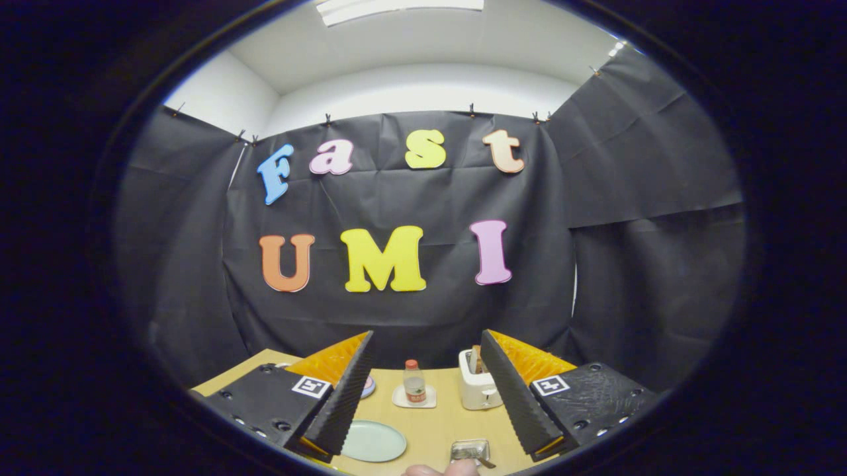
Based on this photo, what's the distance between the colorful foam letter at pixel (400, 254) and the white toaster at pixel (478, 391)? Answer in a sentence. The white toaster at pixel (478, 391) lies at a distance from the colorful foam letter at pixel (400, 254) of about 25.1 inches.
